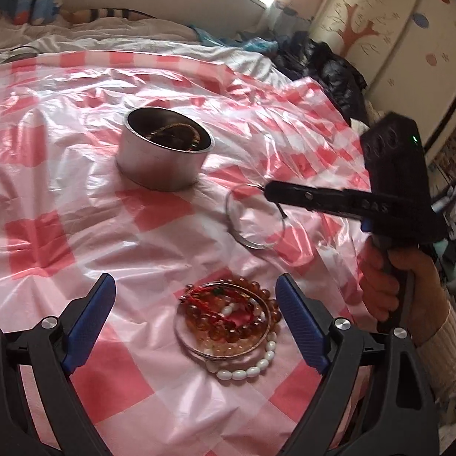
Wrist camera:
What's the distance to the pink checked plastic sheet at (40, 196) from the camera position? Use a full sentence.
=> The camera sees the pink checked plastic sheet at (40, 196) at a depth of 16.7 cm.
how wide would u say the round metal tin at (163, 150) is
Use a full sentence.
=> The real width of the round metal tin at (163, 150) is roughly 8.8 cm.
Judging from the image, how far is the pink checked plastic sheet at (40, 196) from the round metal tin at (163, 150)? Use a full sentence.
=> The vector from the pink checked plastic sheet at (40, 196) to the round metal tin at (163, 150) has a length of 11.8 cm.
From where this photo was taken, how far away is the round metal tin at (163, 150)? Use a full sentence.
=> The distance from the camera to the round metal tin at (163, 150) is 19.6 cm.
